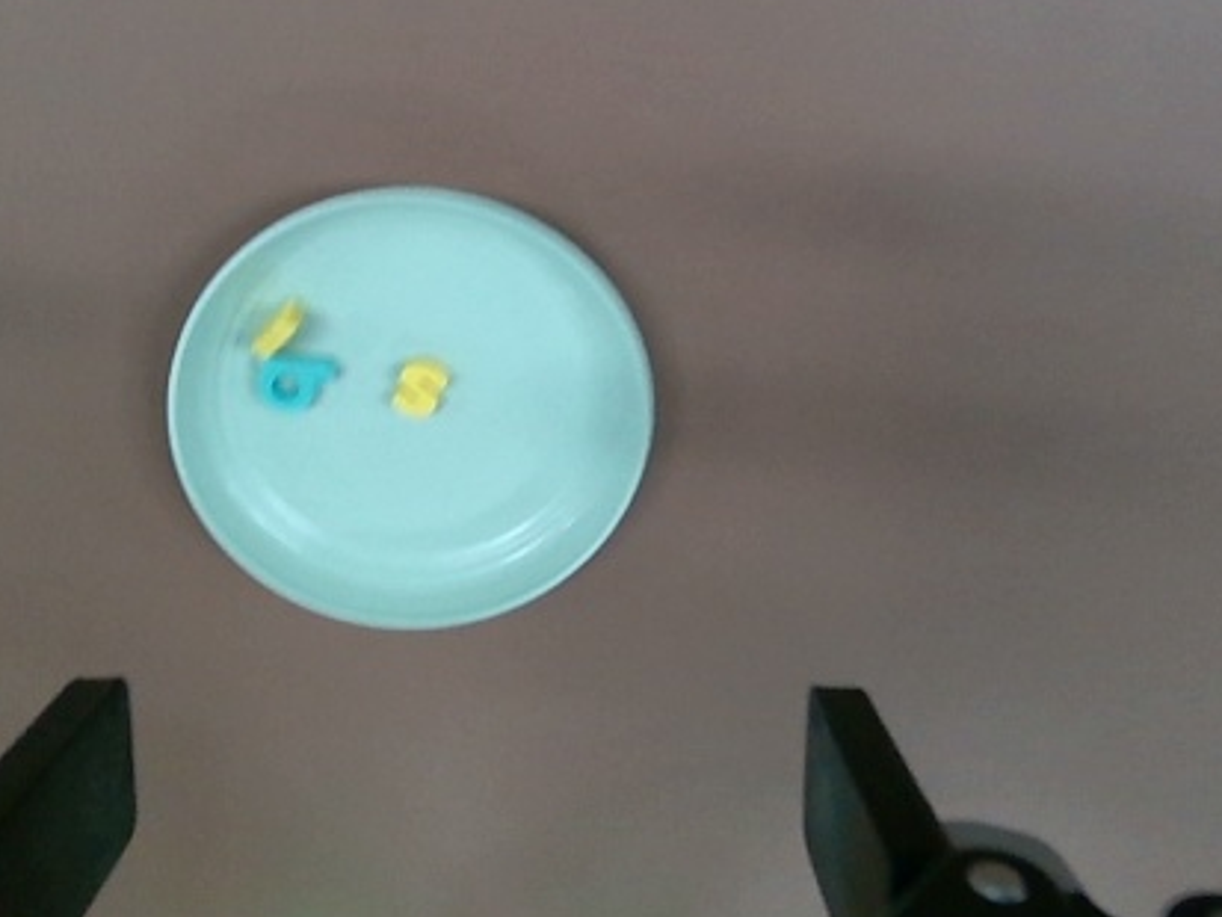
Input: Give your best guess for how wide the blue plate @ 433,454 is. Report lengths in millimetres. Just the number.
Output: 198
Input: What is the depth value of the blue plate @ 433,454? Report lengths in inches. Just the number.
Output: 19.7
